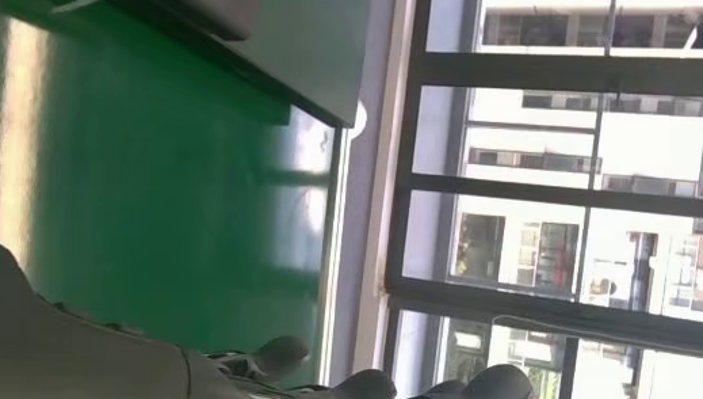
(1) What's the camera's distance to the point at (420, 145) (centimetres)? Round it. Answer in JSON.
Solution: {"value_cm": 236}
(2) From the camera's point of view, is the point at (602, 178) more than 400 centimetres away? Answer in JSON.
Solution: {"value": false}
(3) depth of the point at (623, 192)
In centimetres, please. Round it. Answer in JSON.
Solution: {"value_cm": 209}
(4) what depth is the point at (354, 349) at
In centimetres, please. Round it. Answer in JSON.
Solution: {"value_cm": 228}
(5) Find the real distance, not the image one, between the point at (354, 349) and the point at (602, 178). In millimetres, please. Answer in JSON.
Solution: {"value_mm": 1147}
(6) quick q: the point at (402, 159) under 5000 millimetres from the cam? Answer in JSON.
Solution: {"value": true}
